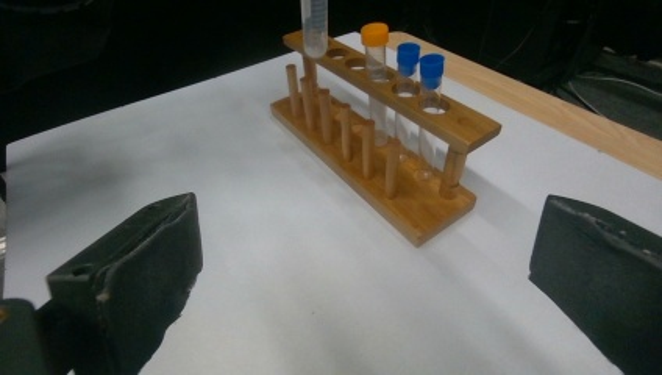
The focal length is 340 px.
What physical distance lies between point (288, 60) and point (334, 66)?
232 mm

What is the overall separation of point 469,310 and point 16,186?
43.5 centimetres

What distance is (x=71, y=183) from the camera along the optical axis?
0.340 meters

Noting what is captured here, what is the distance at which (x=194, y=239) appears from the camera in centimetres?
8.5

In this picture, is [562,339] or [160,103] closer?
[562,339]

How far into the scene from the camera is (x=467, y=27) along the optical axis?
55.33 inches

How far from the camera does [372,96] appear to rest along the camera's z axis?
0.279 metres

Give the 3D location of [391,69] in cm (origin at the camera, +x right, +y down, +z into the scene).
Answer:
(5.2, -10.1, 29.1)

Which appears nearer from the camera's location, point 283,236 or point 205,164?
point 283,236

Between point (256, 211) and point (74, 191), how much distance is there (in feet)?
0.628

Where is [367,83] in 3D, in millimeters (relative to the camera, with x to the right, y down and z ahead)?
(31, -85, 279)

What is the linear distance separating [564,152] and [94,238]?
17.42 inches

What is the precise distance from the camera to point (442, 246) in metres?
0.265

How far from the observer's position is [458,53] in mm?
1487

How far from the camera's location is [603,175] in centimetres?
30.8

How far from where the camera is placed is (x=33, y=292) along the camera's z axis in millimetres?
255

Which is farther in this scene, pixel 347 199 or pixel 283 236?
pixel 347 199
